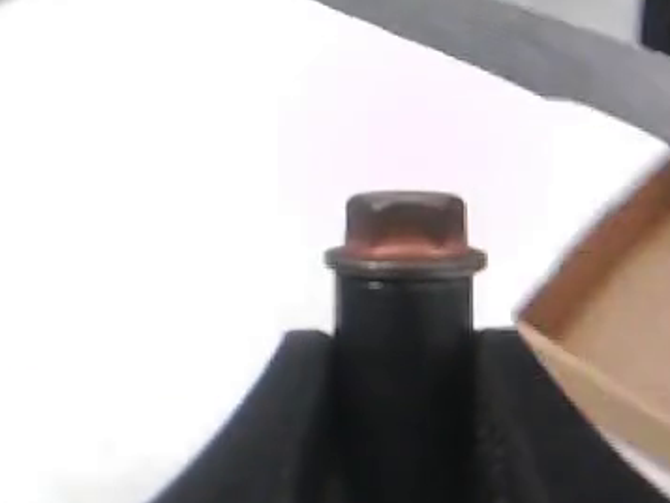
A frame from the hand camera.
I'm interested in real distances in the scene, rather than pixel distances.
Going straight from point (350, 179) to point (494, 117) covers 9.4cm.
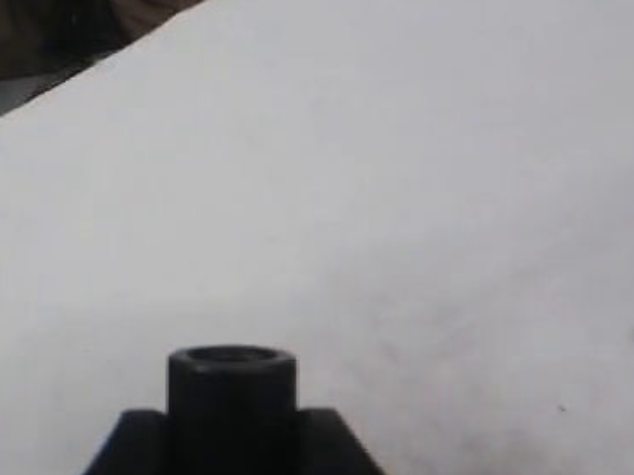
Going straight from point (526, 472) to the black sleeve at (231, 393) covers 33.5cm.
